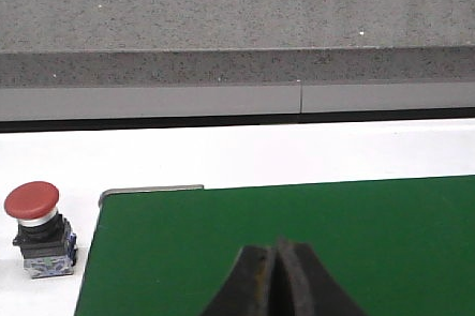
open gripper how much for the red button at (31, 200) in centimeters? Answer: My estimate is 3.7cm.
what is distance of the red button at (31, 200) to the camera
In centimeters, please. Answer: 39.2cm, roughly.
